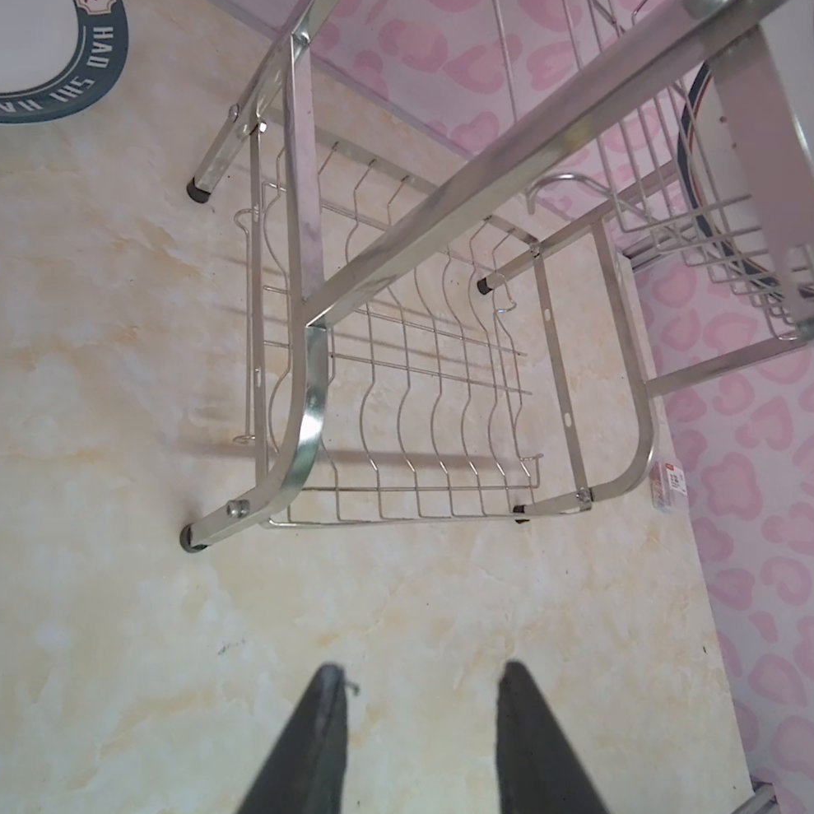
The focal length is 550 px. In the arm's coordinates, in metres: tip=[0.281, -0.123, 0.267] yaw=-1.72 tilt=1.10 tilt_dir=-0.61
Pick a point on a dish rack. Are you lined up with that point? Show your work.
Dish rack: at (309, 364)
Spot straight below the gripper: (59, 684)
Error right in the picture ≈ 0.034 m
Error up in the picture ≈ 0.114 m
Picture right, in the arm's axes = (cos(yaw), sin(yaw)) = (cos(-1.72), sin(-1.72)) = (-0.149, -0.989)
Picture up, in the arm's axes = (-sin(yaw), cos(yaw)) = (0.989, -0.149)
Move = error right * picture right + error up * picture up = 0.034 * (-0.149, -0.989) + 0.114 * (0.989, -0.149) = (0.108, -0.051) m
Target = tip + move = (0.281, -0.123) + (0.108, -0.051) = (0.389, -0.174) m
Length of the move = sqrt(0.108^2 + (-0.051)^2) = 0.119 m
Lined up (within 0.02 m)? 0.119 >= 0.02, so no
